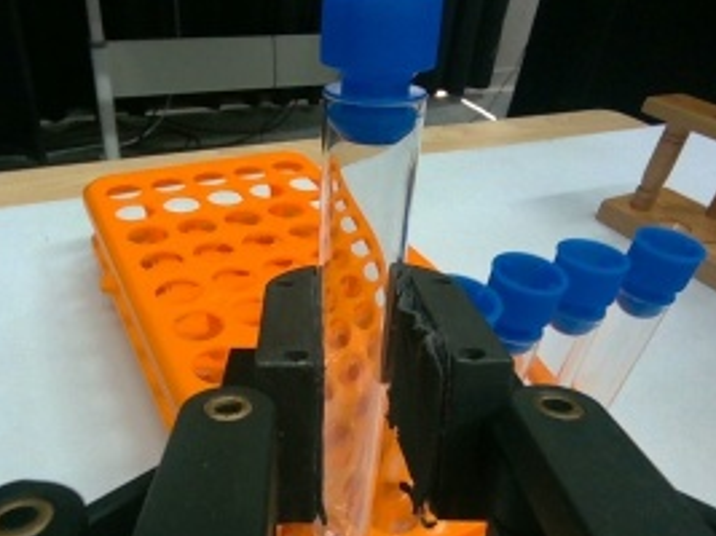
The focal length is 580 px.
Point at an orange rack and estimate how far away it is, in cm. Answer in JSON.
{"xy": [205, 226], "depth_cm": 27.2}
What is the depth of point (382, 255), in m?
0.08
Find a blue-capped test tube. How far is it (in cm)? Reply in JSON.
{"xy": [593, 263], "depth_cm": 13.4}
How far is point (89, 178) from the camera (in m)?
0.44
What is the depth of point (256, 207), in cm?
28.4
